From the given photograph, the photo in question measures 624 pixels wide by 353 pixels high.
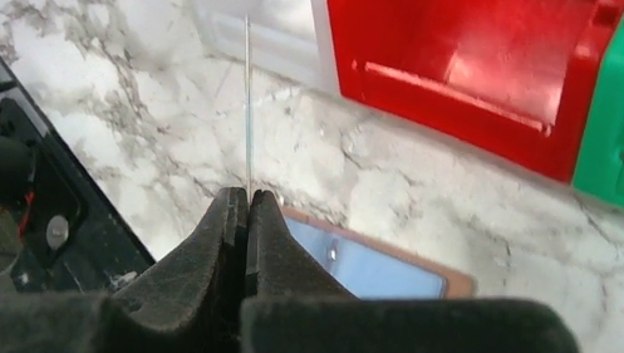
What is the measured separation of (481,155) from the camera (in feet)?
0.933

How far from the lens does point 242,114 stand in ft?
1.219

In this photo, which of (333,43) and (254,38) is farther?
(254,38)

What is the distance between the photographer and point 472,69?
11.33 inches

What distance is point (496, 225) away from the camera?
0.276 metres

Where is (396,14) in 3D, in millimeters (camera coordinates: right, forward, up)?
(44, 284, 85)

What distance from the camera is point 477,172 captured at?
28.4 cm

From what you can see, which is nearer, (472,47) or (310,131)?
(472,47)

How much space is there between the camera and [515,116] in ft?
0.759

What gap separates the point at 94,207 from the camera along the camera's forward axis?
443mm

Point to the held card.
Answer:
(247, 103)

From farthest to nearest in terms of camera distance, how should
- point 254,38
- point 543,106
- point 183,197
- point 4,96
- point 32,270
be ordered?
point 4,96, point 32,270, point 183,197, point 254,38, point 543,106

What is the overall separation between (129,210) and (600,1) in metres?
0.344

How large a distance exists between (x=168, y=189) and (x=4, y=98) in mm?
268

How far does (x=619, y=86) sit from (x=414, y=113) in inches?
3.75

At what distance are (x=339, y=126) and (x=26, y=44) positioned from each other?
1.308 feet

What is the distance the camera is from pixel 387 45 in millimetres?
290

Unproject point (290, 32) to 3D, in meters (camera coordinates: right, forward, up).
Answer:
(-0.015, 0.356, 0.096)
